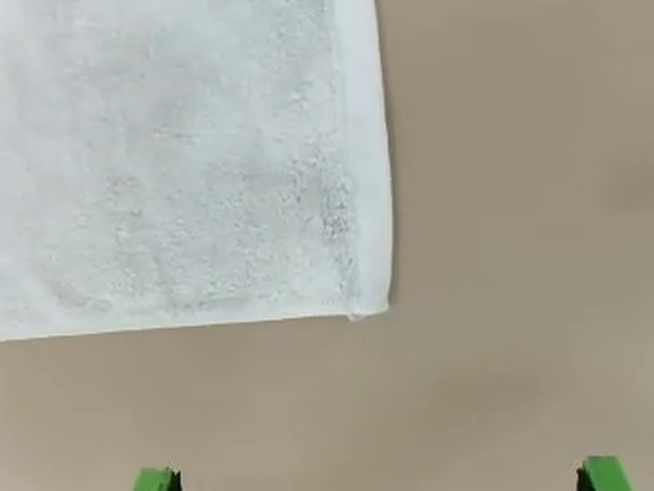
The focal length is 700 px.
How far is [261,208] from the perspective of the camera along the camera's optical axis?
1.027ft

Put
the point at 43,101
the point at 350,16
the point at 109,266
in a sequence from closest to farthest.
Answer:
the point at 350,16 < the point at 43,101 < the point at 109,266

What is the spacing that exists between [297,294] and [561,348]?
129 millimetres

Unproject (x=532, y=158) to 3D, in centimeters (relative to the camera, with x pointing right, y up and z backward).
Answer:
(8.8, 3.9, -29.5)

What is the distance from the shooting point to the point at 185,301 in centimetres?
33.1

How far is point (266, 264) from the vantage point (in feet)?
1.055

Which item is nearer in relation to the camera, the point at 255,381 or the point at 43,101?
the point at 43,101

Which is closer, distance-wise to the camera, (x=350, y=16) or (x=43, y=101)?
(x=350, y=16)

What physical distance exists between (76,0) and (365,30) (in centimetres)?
12.9

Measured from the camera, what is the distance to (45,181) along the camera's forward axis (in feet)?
1.040

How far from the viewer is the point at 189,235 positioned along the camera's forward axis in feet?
1.050

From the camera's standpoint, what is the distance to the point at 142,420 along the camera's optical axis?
0.355 m

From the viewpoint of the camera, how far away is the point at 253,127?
30.1 cm

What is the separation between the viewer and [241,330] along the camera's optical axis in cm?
33.3

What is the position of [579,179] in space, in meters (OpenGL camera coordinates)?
(0.110, 0.030, -0.296)

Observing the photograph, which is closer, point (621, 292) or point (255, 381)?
point (621, 292)

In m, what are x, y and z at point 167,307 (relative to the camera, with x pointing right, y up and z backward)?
(-0.077, -0.029, -0.332)

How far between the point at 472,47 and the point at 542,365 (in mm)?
154

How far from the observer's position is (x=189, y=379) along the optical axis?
34.5 centimetres

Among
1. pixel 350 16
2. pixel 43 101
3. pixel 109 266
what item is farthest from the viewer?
pixel 109 266

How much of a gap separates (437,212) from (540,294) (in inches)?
2.45

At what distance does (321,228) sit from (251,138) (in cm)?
5.0

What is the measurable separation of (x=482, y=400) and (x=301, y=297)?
0.336 ft
